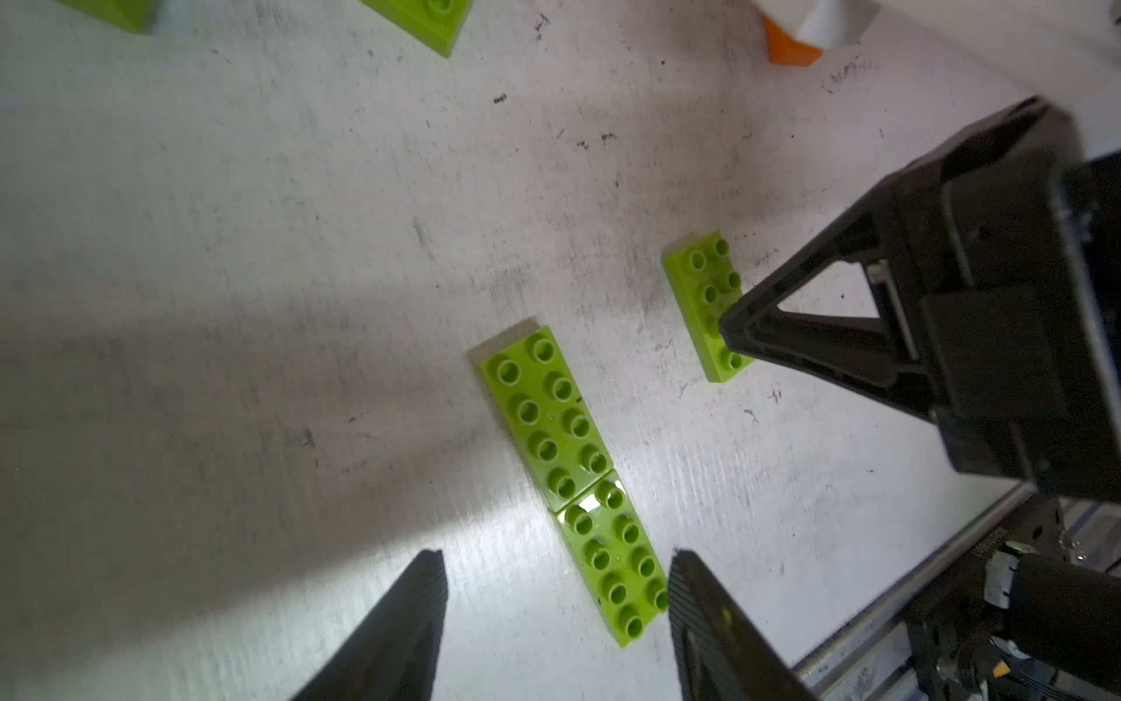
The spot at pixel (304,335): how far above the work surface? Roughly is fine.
0 in
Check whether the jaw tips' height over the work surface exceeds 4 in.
nope
